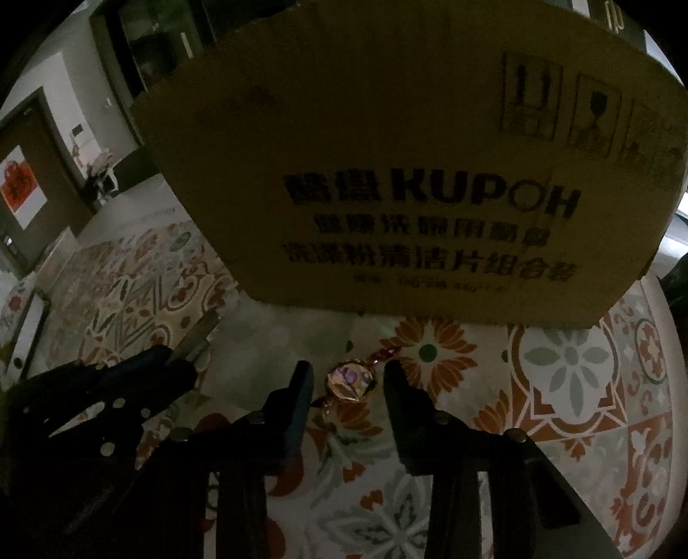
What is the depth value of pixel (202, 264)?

22.8 cm

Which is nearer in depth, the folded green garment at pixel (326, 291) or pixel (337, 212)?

I don't see a folded green garment.

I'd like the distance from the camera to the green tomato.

I can't tell, because I don't see any green tomato.

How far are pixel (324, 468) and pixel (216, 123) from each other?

15.3 cm

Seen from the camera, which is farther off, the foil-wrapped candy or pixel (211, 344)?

pixel (211, 344)

